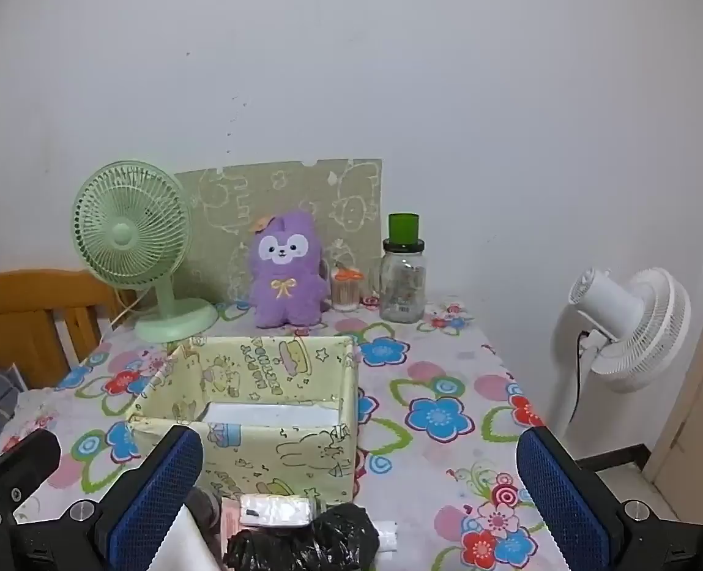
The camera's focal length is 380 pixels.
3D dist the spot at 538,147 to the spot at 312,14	538 mm
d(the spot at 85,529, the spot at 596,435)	1360 mm
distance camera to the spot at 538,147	701 mm
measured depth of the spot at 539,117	679 mm
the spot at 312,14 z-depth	604 mm
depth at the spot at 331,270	725 mm
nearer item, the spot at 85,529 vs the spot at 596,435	the spot at 85,529
